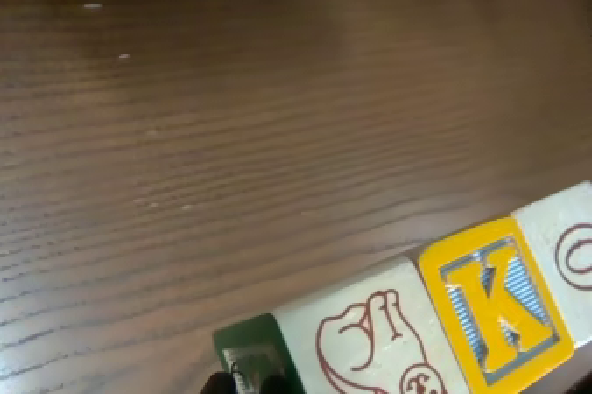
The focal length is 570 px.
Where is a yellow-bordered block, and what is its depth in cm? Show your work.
Position in the image: (487, 289)
Opposite edges: (463, 231), (528, 384)
Size in the image = √((528 - 463)² + (384 - 231)²) = 166 px
Actual size ≈ 2.9 cm
Depth = focal length · actual size / size in the image = 570 · 2.9 / 166 = 10.0 cm
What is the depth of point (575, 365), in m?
0.470
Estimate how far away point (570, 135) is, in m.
0.363
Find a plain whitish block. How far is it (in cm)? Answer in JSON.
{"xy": [563, 221], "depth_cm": 11.1}
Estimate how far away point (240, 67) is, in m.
0.204
